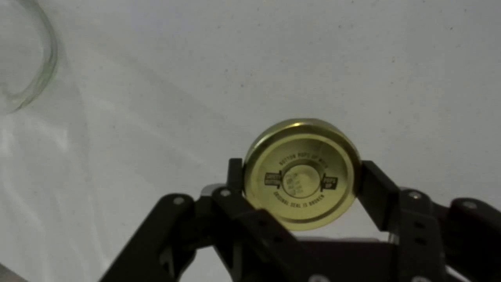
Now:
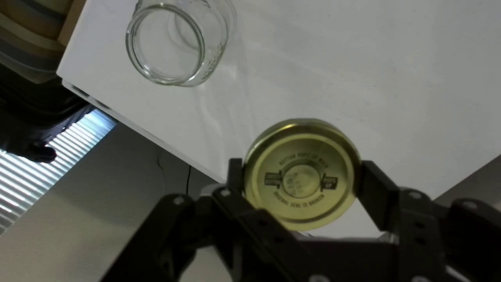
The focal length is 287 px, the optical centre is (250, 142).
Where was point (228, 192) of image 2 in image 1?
on the gripper
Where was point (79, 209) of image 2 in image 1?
out of view
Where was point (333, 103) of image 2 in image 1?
hidden
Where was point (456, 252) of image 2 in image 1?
on the gripper
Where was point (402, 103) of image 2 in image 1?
hidden
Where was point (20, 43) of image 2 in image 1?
out of view
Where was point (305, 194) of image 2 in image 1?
moved
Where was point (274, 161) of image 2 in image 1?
moved
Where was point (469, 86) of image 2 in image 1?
hidden
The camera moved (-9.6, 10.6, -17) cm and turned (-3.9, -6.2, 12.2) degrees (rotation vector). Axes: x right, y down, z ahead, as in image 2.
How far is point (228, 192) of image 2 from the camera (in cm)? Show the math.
In image 1: it moves with the camera, so can't triangulate
Depth by eye ≈ 12.0 cm
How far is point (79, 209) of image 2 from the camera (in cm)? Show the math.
In image 1: out of view, so can't triangulate
Depth by eye ≈ 71.9 cm
